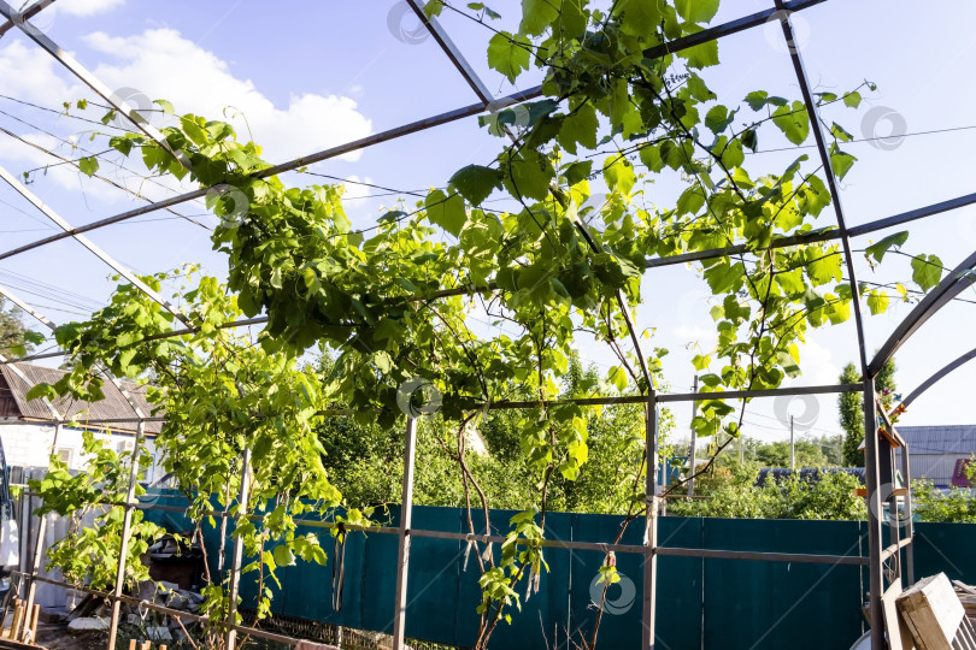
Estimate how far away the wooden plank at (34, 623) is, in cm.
670.3
